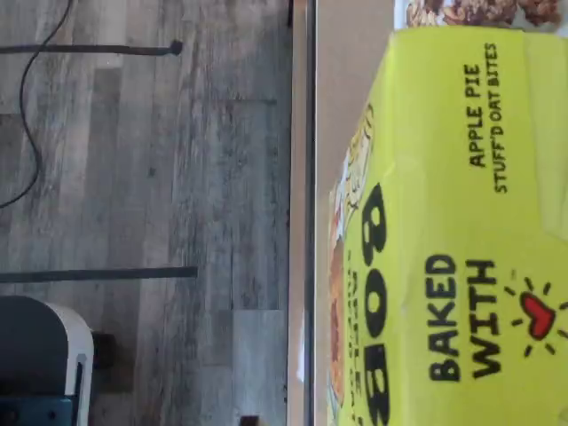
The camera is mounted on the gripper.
* **the point at x=219, y=287 camera distance:** 1006 mm
* **more distant: the point at x=170, y=50 or the point at x=321, y=201:** the point at x=170, y=50
* **camera proximity the point at x=322, y=356 vs the point at x=148, y=318:** the point at x=322, y=356
